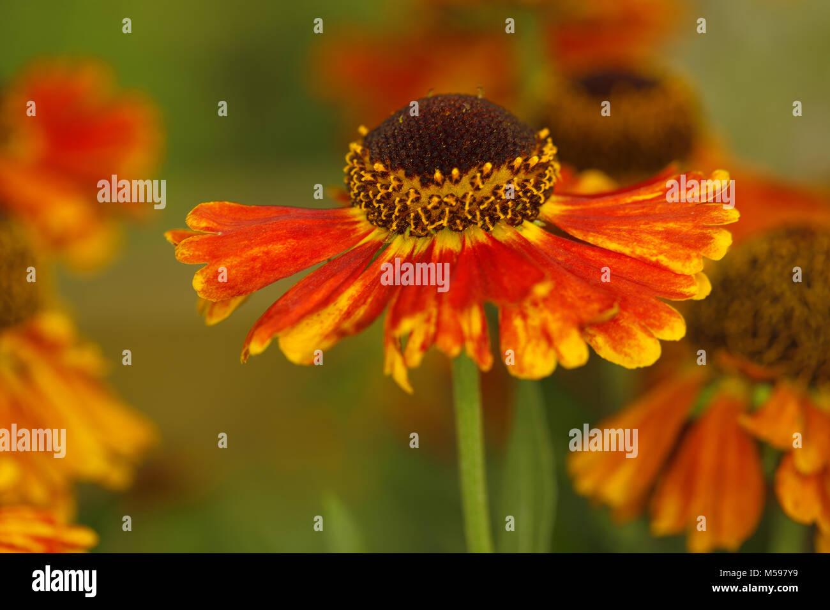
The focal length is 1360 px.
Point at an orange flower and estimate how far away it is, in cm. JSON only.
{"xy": [474, 236], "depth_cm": 12.6}
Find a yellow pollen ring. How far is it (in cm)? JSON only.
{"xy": [451, 193], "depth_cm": 12.5}
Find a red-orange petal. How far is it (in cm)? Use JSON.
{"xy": [647, 225], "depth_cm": 12.7}
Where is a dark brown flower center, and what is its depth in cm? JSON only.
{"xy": [450, 168], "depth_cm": 12.5}
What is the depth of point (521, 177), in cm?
12.7
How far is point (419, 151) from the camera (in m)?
0.125
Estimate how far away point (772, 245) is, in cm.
14.9
